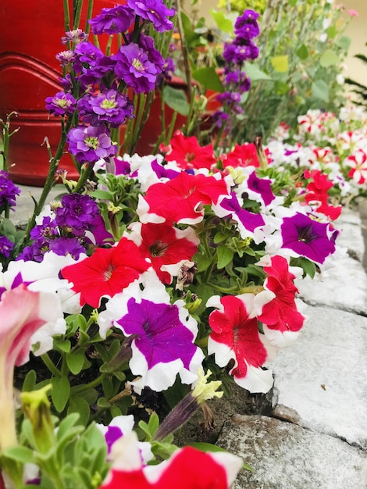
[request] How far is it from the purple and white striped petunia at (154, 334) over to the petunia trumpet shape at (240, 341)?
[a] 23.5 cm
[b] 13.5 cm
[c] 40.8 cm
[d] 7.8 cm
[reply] [d]
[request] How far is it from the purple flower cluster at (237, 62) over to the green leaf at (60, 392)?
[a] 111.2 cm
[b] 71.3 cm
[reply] [b]
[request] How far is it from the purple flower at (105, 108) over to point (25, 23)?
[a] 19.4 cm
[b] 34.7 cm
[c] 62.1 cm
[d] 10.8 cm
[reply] [b]
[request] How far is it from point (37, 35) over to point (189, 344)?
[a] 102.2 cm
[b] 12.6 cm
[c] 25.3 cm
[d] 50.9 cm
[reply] [d]
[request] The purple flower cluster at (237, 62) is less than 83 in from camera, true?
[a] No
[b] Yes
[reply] [b]
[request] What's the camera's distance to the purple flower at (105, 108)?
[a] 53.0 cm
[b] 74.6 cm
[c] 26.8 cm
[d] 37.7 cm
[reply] [a]
